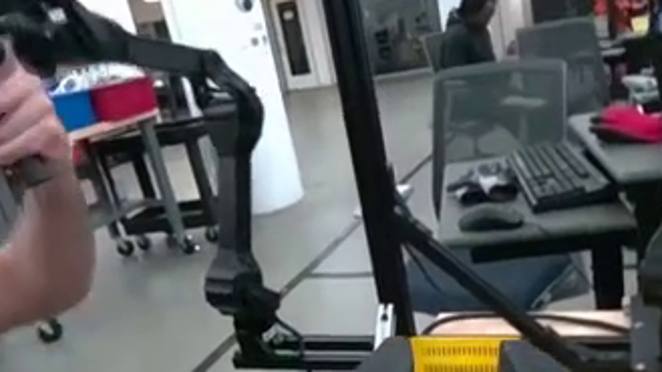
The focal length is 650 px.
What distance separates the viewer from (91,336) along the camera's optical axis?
11.261 ft

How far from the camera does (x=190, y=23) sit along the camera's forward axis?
13.629 ft

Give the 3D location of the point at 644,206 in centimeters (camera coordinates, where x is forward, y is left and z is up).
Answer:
(112.7, -56.6, -3.5)

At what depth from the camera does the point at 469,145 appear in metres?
2.23

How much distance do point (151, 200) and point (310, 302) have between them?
1.71m

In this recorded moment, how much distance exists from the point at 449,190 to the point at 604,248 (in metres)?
0.37

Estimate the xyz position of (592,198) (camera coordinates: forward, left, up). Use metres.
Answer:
(1.203, -0.499, -0.022)

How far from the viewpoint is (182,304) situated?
363.0 centimetres

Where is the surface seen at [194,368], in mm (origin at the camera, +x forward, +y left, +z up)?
(2858, 596, -805)

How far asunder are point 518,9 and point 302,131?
6.413 feet

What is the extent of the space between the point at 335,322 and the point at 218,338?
1.990 ft

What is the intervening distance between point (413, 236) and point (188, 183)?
398.3 centimetres

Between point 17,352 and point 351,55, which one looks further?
point 17,352

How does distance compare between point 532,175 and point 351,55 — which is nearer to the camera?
point 351,55

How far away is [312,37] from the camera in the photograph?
5.35 meters

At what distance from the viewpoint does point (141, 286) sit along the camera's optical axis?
4.05m

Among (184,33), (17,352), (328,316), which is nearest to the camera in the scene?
(328,316)

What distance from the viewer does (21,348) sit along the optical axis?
3462mm

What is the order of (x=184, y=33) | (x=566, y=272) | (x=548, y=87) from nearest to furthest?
1. (x=566, y=272)
2. (x=548, y=87)
3. (x=184, y=33)

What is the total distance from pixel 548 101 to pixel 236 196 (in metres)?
1.53

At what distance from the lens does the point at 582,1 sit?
4540mm

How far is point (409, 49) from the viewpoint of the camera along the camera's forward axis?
514.6cm

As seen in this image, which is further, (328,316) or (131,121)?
(131,121)
